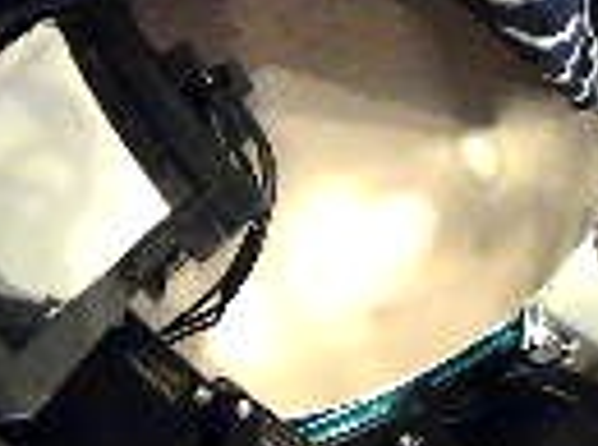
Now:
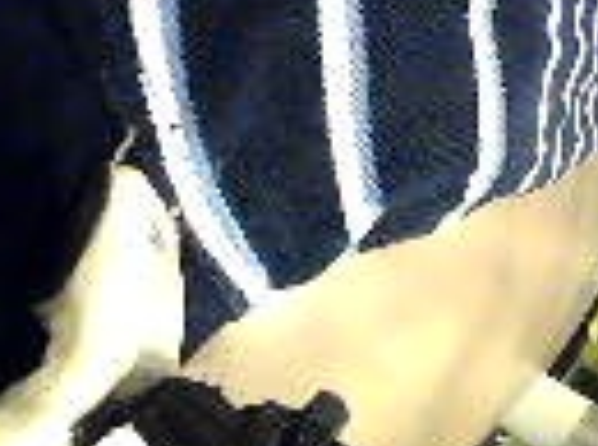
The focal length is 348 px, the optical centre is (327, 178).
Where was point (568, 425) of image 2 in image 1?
out of view
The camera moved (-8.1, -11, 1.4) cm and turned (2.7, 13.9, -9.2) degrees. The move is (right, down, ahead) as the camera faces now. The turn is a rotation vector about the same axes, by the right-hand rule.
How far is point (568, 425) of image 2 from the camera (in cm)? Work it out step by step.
Same point in image 1: out of view, so can't triangulate
Estimated depth ≈ 30.3 cm
